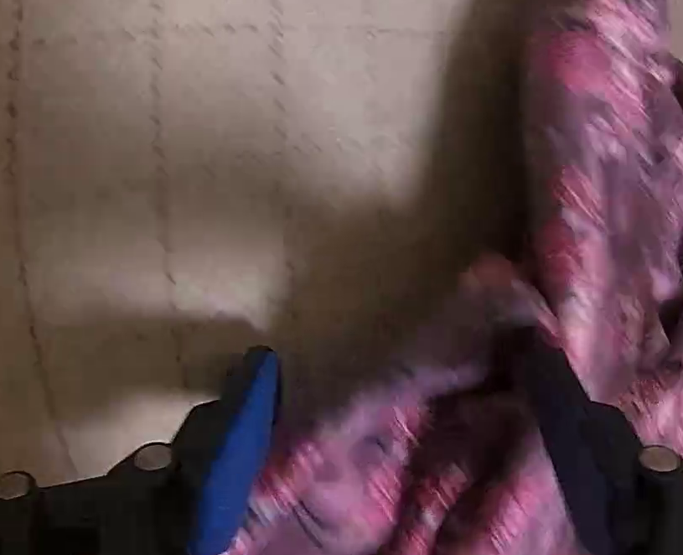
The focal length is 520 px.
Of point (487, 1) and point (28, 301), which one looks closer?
point (28, 301)

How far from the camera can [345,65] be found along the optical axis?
0.154 metres

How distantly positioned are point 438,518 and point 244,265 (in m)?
0.088

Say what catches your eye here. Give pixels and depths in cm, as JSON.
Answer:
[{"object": "pale checked bed", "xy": [83, 20], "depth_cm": 10.6}]

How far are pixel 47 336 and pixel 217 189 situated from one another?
58 millimetres

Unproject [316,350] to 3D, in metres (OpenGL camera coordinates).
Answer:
(-0.008, -0.022, -0.155)

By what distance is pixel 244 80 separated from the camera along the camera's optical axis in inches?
5.33

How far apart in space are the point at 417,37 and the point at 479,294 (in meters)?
0.097

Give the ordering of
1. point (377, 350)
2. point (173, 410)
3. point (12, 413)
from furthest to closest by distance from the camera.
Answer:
point (377, 350), point (173, 410), point (12, 413)

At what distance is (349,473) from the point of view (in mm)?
128

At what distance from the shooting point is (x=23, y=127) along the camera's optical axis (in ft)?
0.332

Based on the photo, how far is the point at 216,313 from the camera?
5.33 inches

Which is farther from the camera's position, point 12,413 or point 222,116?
point 222,116

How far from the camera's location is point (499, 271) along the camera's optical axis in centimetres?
14.6

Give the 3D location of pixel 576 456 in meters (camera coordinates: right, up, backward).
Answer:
(0.042, -0.034, -0.084)

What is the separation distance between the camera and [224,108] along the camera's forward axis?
5.22 inches

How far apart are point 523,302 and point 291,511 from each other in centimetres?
8.5

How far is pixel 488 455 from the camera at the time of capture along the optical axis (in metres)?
0.137
